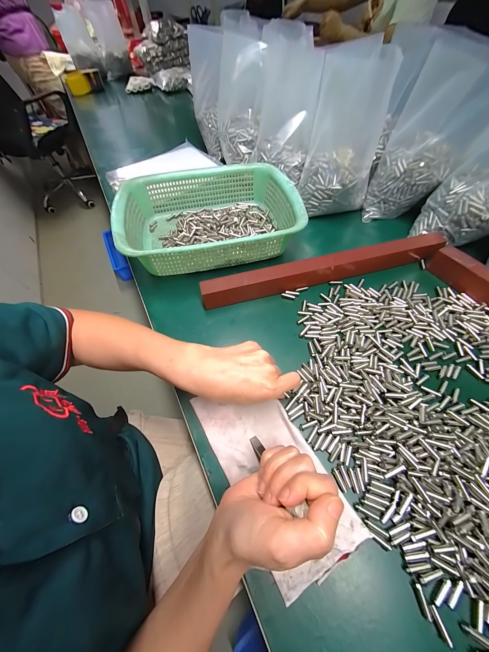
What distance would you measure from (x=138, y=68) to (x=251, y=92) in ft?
4.058

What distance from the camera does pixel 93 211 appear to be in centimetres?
193.7

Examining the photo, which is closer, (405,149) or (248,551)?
(248,551)

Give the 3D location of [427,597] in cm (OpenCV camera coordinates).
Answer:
(14.8, 22.0, 18.3)

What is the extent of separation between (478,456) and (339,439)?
0.130 m

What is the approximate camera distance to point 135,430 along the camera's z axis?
0.398 m

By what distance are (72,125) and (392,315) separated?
8.140ft

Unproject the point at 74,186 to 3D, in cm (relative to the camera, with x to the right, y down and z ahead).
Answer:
(-144.1, -118.7, 192.3)

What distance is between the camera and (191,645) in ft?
0.541

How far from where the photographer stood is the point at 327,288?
0.364m

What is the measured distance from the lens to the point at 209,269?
38.6cm

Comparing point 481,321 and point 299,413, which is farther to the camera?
point 481,321

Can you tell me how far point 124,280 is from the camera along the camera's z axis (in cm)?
145.7

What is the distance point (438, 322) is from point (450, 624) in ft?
0.976

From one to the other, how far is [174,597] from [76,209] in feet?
8.202

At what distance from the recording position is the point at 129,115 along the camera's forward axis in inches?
42.97

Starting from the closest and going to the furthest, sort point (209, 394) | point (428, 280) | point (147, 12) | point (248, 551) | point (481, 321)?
point (248, 551) → point (209, 394) → point (481, 321) → point (428, 280) → point (147, 12)

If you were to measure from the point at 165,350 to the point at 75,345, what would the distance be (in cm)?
12.4

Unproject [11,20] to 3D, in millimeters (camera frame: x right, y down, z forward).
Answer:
(-1371, -1795, 1334)

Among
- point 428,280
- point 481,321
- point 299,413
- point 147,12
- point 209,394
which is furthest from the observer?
point 147,12

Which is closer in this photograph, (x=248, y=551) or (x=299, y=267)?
(x=248, y=551)

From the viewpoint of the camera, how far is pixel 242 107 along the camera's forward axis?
51.0 centimetres

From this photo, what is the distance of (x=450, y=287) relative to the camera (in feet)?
1.154
